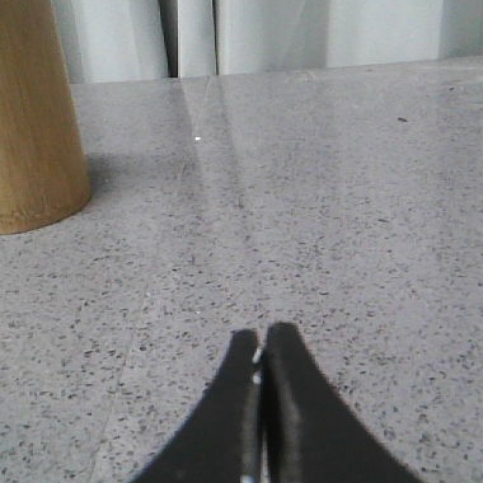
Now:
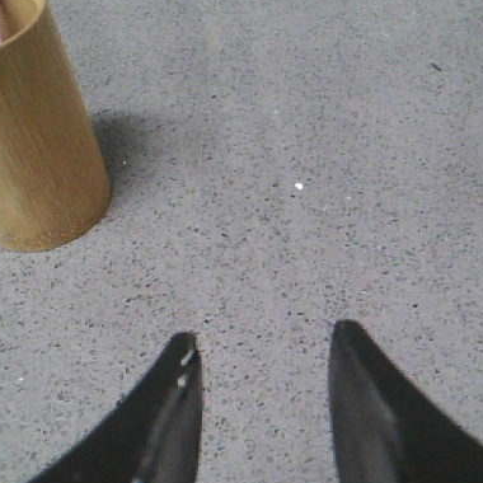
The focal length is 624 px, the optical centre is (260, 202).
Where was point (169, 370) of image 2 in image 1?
on the gripper
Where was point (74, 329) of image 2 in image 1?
[35, 280]
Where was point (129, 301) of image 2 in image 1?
[96, 260]
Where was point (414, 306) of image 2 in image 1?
[388, 252]
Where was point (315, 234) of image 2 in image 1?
[288, 213]
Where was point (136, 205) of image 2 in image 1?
[114, 203]
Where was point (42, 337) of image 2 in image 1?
[1, 286]
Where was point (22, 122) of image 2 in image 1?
[11, 70]
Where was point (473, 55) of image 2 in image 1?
[435, 112]
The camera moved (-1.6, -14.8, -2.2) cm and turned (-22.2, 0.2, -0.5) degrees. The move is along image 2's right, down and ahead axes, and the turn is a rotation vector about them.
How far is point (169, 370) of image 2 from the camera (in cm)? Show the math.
Same point in image 1: it moves with the camera, so can't triangulate
Estimated depth ≈ 9.5 cm
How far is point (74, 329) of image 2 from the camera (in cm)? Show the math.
Same point in image 1: (35, 280)
Lens distortion: small
Corrected for the turn = (35, 280) rotated by (22.2, -0.2, 0.5) degrees = (27, 32)
Disparity in y = 32 - 329 = -297 px
Pixels from centre = 32 - 202 = -170 px
Depth = (focal length · move down - pixels from centre · move ahead) / disparity = (624 · (-14.8) - (-170) · (-2.2)) / (-297) = (-9235.2 - 374) / (-297) = -9609.2 / (-297) = 32.4 cm
